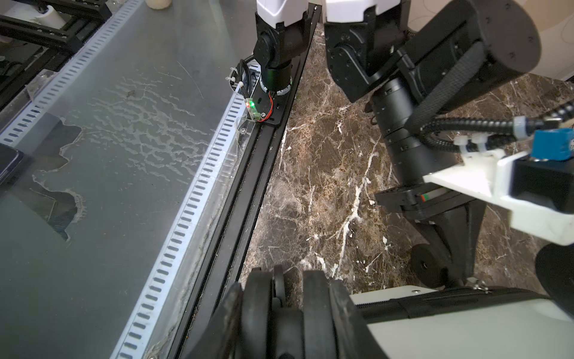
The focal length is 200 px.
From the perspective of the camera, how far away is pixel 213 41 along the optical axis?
49.5cm

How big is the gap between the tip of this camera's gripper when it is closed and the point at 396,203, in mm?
161

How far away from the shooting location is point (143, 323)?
28.1 cm

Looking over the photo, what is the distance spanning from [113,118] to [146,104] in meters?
0.064

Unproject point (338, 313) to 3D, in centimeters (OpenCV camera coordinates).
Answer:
(2.0, 4.8, 7.6)

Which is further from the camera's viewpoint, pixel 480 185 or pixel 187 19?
pixel 187 19

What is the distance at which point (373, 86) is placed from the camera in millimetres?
213

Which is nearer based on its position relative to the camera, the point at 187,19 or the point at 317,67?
the point at 317,67

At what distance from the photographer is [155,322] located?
0.926 feet

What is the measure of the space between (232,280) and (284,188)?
161 mm

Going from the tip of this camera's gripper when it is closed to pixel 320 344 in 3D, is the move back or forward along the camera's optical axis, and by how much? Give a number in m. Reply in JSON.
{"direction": "back", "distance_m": 0.029}

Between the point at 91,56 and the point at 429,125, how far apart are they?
669 mm

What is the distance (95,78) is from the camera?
1.423 ft

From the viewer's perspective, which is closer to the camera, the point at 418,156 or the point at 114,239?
the point at 418,156

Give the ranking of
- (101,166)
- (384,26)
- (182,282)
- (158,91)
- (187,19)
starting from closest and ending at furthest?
(384,26), (182,282), (101,166), (158,91), (187,19)

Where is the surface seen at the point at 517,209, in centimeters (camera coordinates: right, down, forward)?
(15.5, 2.0, 13.4)

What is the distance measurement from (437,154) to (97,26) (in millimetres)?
757

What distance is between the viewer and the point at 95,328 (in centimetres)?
27.6

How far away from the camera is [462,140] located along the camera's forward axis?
0.539 ft

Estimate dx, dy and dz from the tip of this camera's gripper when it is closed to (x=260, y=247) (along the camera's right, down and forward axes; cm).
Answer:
(-4.2, 5.4, 23.3)

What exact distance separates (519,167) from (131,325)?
0.443 meters

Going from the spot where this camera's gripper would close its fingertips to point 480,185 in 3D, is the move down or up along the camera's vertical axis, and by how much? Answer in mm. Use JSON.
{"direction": "up", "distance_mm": 46}

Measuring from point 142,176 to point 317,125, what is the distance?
0.344m

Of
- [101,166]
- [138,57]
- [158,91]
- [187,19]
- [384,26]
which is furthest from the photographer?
[187,19]

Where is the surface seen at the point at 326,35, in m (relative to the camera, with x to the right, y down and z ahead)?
(0.044, -0.144, 0.219)

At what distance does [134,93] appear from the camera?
424mm

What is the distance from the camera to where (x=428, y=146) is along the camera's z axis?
194mm
